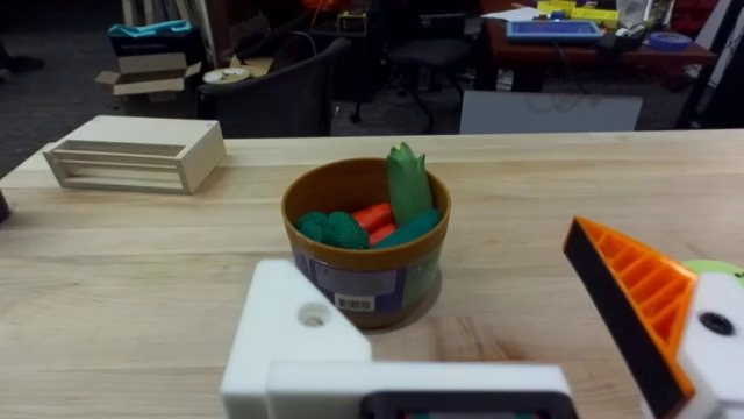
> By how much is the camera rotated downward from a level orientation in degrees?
35
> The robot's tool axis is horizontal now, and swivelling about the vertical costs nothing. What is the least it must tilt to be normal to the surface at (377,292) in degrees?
4
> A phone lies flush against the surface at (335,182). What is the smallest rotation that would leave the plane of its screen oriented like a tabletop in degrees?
87
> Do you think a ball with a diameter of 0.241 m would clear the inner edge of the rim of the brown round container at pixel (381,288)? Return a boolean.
false
